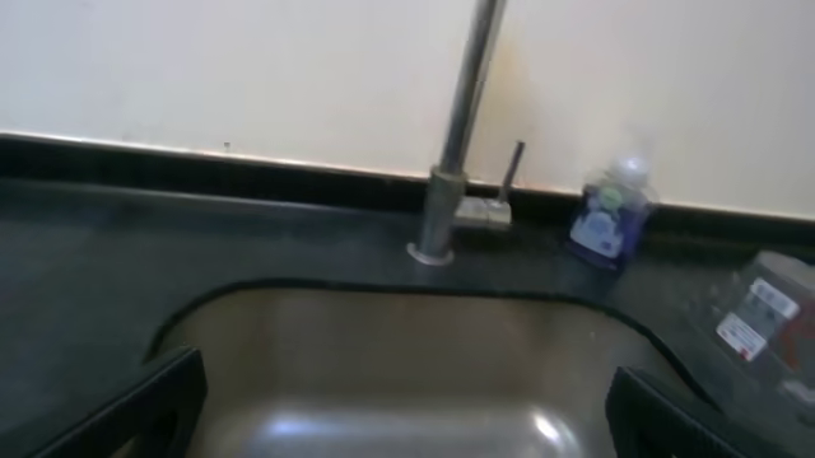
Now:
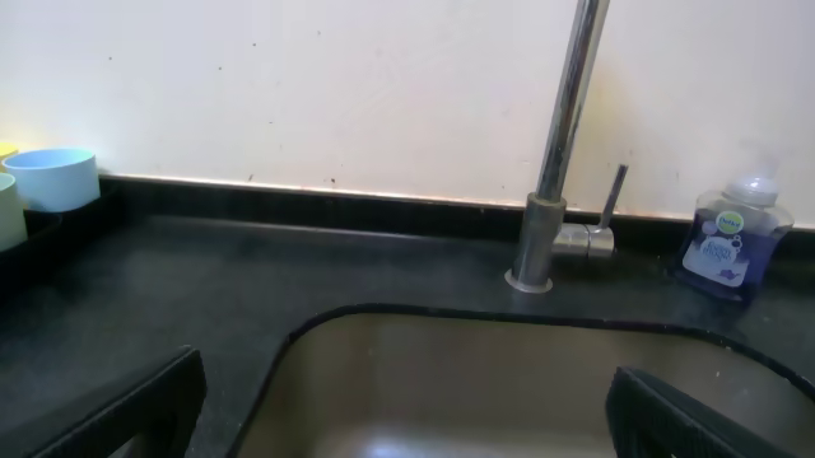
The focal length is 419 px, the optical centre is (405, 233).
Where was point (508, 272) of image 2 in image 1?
[411, 245]
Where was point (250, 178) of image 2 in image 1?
[125, 138]
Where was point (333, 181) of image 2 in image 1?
[227, 145]
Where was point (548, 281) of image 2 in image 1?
[449, 253]
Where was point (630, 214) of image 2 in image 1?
[527, 187]
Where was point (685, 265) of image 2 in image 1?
[572, 237]
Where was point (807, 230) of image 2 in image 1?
[669, 206]
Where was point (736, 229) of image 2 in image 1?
[615, 205]
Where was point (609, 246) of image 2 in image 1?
[506, 219]
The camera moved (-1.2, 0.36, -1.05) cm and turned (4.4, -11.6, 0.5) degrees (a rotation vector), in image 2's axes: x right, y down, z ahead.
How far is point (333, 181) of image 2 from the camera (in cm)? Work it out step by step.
Same point in image 1: (227, 145)
Lens distortion: small
With the camera's turn undone = (227, 145) rotated by (-4.4, 11.6, -0.5) degrees = (321, 184)
Disparity in x = 321 - 333 = -12 px
Pixels from centre = 321 - 405 = -84 px
Depth = (focal length * move right - pixels from centre * move ahead) / disparity = (419 * (-1.2) - (-84) * (-1.05)) / (-12) = (-502.8 - 88.2) / (-12) = -591 / (-12) = 49.2 cm
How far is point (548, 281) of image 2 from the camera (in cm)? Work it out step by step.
Same point in image 1: (449, 253)
Lens distortion: small
With the camera's turn undone = (449, 253) rotated by (-4.4, 11.6, -0.5) degrees = (539, 286)
Disparity in x = 539 - 548 = -9 px, too small to triangulate
Estimated depth: about 41.1 cm
